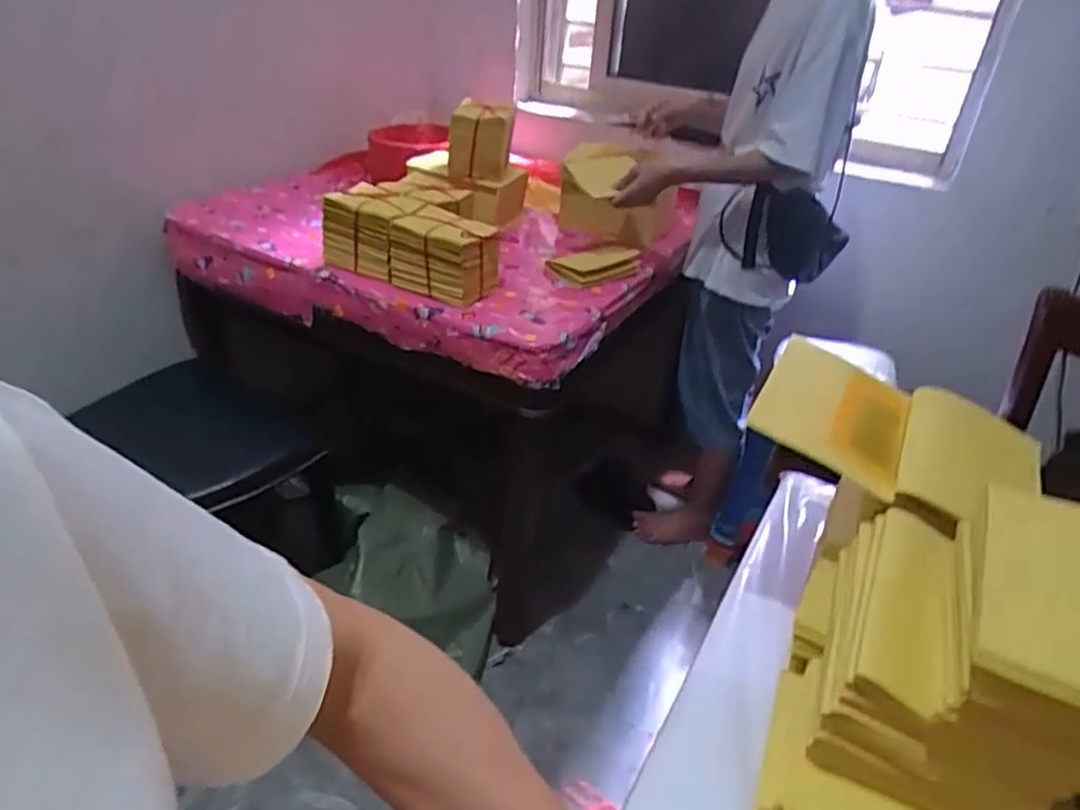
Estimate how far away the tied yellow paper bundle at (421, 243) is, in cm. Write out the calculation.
Opposite edges: (322, 208), (498, 263)
Physical size ≈ 34.2 cm
Size in pixels = √((498 - 322)² + (263 - 208)²) = 184 px
Focal length ≈ 700 px
Depth = focal length · physical size / size in pixels = 700 · 34.2 / 184 = 130.1 cm
